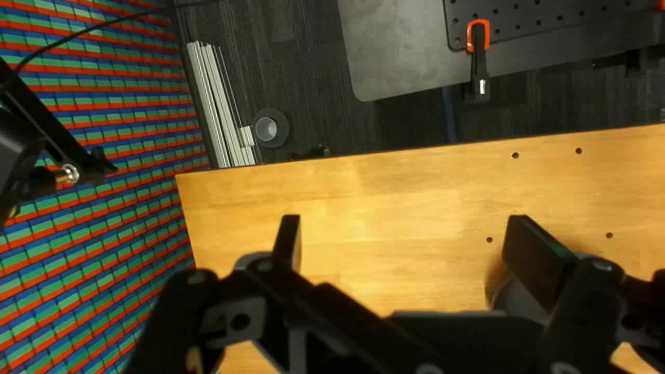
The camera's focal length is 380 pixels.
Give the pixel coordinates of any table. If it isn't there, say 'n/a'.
[374, 208]
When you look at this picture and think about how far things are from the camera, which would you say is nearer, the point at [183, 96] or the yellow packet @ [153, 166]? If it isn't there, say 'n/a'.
n/a
